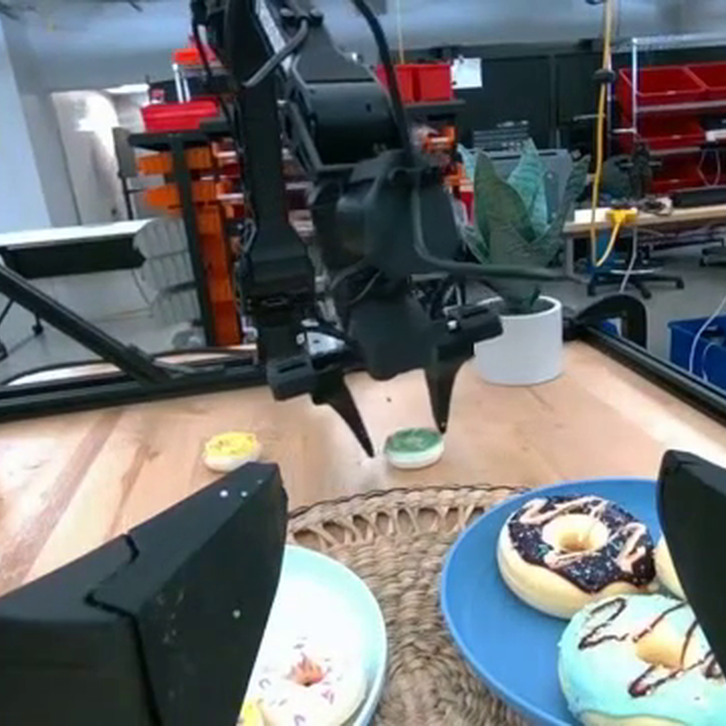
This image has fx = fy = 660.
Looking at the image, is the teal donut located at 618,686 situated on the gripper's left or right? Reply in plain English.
To center on the teal donut located at 618,686, the arm must translate right.
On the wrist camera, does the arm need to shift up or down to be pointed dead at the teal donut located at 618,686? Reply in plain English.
To point right at the teal donut located at 618,686, the image-frame shift for the gripper is down.
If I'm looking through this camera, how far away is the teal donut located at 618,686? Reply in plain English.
The depth at the teal donut located at 618,686 is 24.5 cm.
